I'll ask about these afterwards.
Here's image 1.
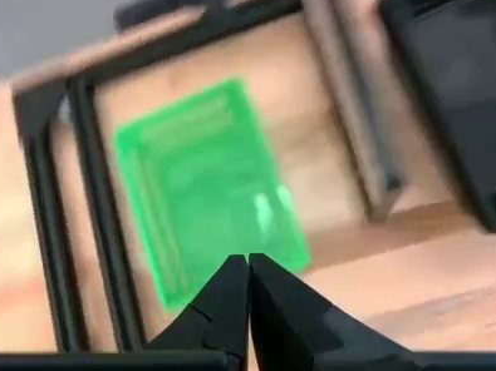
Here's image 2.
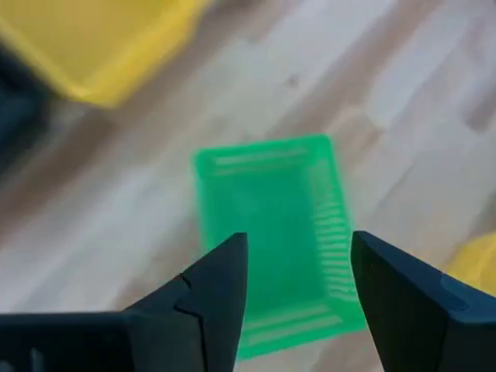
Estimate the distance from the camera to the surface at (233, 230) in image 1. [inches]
13.9
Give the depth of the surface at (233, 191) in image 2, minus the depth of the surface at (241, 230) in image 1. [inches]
-1.8
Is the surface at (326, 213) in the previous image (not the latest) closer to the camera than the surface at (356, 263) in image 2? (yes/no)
no
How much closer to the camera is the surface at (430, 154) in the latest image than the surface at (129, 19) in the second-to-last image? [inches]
15.1
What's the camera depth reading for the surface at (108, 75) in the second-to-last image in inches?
15.5
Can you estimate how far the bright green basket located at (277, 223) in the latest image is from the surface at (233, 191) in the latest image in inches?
2.0
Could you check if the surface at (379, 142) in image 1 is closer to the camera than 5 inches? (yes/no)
no
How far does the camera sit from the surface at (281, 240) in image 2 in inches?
12.0
